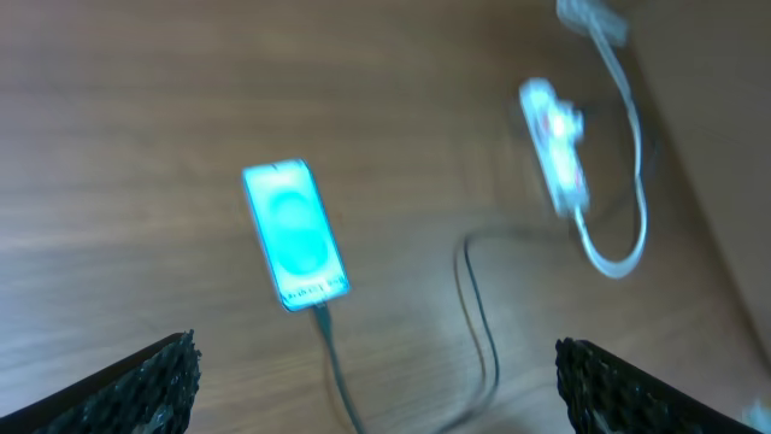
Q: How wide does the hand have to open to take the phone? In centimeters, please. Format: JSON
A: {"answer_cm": 7.2}
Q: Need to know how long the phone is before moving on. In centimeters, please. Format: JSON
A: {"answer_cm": 15.0}
